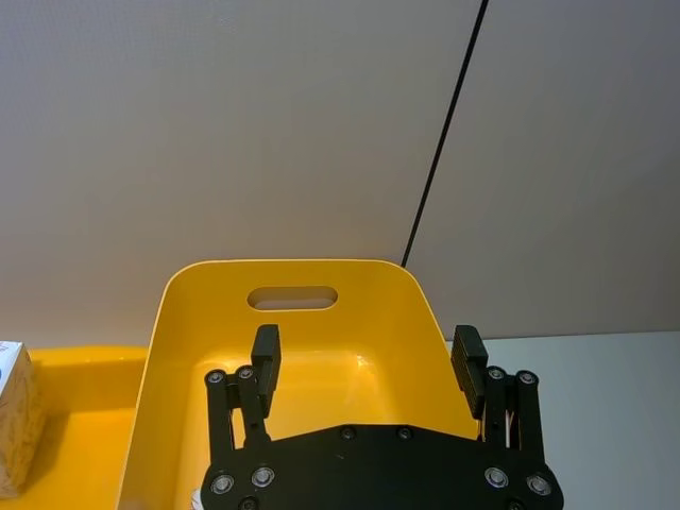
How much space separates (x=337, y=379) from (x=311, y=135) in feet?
0.789

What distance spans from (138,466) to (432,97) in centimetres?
28.4

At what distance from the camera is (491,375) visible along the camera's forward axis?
0.477 ft

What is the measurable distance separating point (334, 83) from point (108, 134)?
144 mm

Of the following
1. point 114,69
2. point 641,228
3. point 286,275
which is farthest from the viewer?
point 641,228

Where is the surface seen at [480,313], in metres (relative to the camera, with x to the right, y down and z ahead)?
(0.147, 0.062, 0.441)

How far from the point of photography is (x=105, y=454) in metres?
0.322

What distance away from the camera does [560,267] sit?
40.5 centimetres

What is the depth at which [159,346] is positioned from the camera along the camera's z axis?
11.29 inches

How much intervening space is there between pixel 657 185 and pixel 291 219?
306 mm

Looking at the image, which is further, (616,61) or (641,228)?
(641,228)

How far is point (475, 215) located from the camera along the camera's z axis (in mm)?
346

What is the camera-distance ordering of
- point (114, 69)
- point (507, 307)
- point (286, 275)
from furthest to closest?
point (507, 307) > point (286, 275) > point (114, 69)

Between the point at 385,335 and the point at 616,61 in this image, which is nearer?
the point at 616,61

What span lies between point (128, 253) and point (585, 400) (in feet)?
1.511

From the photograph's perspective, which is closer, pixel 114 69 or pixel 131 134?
pixel 114 69

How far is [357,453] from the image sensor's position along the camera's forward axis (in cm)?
11.5

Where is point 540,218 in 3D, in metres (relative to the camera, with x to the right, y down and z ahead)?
(0.170, -0.032, 0.357)

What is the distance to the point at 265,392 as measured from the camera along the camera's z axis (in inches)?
5.67

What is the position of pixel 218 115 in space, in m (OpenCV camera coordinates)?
(-0.077, -0.088, 0.261)

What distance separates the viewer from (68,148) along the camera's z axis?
260 mm

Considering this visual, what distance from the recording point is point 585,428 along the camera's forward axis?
407mm

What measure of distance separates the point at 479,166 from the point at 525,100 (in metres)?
0.054
